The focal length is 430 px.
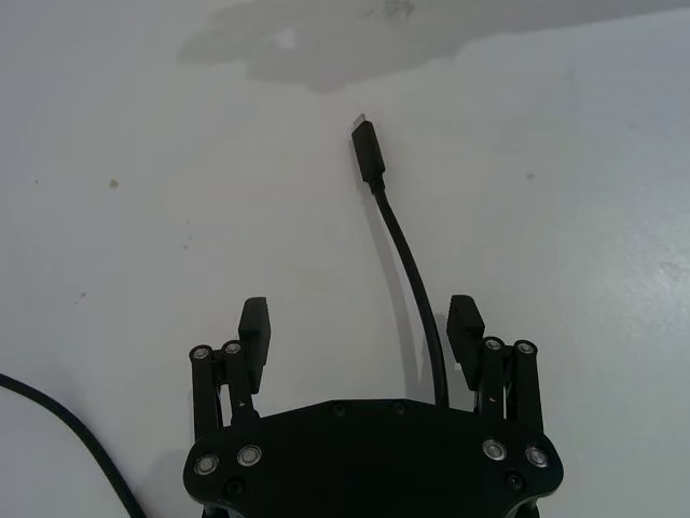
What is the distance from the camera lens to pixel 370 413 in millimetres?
110

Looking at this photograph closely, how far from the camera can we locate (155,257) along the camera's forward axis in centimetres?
24.2

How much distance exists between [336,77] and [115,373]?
0.665 feet

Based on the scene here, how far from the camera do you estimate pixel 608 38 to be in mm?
197

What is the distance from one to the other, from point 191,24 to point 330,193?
15.4 cm

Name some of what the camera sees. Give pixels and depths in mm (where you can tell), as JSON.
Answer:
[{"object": "plug", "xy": [367, 144], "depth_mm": 208}, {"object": "data cable", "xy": [404, 251]}]

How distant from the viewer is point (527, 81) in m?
0.203

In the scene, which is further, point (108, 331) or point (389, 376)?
point (108, 331)

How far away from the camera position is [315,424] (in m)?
0.107

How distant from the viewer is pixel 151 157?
25.3 cm

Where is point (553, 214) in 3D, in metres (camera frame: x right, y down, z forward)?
(0.093, -0.021, 0.187)

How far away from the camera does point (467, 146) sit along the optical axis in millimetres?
204

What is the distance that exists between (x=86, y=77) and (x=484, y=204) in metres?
0.269

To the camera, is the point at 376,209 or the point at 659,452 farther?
the point at 376,209

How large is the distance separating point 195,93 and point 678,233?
0.843ft

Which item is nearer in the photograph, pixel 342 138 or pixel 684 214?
pixel 684 214

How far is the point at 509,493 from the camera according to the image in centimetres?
9.2

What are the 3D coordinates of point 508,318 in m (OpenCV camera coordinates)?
(0.071, 0.025, 0.182)
